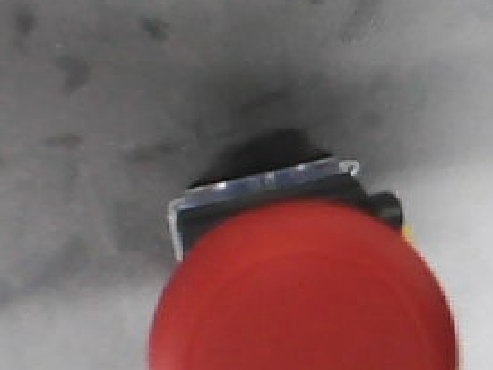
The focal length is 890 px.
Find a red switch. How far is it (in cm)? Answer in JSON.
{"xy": [303, 347], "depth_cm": 10.9}
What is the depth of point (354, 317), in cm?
10.9
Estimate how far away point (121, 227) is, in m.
0.187
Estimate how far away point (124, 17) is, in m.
0.186
